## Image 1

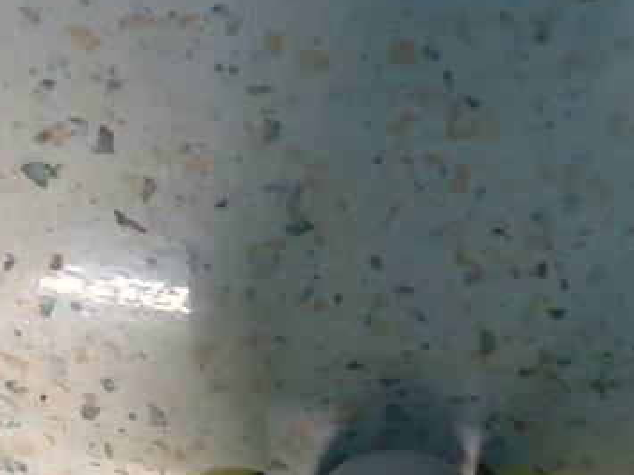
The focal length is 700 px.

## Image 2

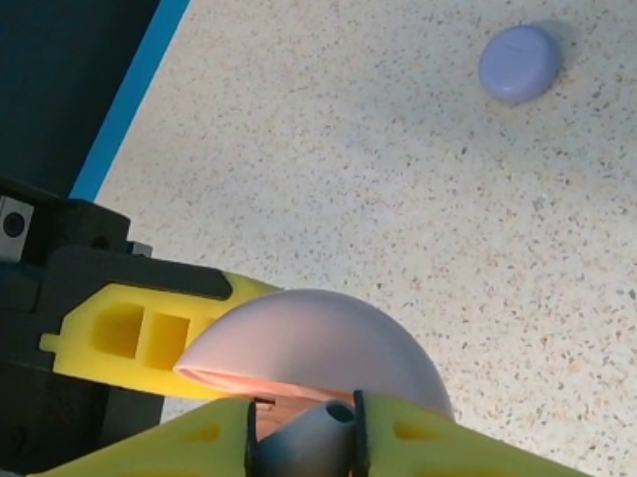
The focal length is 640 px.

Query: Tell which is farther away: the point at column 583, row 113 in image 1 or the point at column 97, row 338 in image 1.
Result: point at column 97, row 338 in image 1
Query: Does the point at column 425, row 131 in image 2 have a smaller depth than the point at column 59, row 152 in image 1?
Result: No.
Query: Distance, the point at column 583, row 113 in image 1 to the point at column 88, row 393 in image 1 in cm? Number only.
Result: 7.3
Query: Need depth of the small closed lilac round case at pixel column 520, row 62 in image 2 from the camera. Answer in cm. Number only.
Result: 38.5
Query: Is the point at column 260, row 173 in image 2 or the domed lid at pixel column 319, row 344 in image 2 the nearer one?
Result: domed lid at pixel column 319, row 344 in image 2
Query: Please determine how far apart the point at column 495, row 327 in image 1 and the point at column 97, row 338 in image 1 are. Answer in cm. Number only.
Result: 5.1
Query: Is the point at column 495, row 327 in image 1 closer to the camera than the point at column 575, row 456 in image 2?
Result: Yes.
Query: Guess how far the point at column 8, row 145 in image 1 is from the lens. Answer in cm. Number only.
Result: 8.5
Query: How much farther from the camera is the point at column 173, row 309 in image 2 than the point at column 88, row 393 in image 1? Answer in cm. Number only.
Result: 3.7
